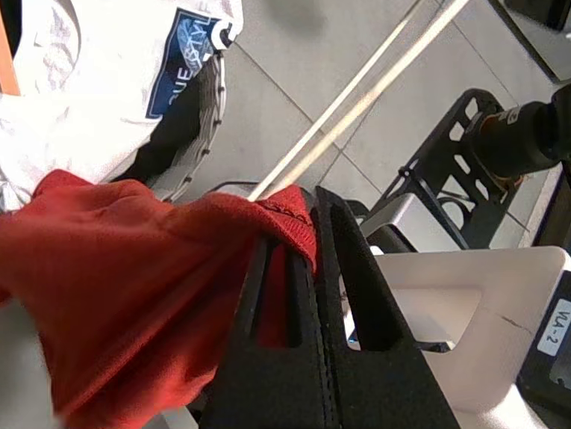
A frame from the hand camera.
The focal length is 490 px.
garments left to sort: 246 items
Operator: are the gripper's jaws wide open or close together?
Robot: close together
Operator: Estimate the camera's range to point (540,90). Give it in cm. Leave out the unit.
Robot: 165.6
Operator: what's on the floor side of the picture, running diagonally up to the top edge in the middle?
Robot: it's a pair of long, thin, pale poles or sticks.
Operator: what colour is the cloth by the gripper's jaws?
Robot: the cloth by the jaws is red.
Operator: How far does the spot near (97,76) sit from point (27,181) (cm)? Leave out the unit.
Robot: 14.4
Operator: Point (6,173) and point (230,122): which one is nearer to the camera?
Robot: point (6,173)
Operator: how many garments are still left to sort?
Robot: 246 items
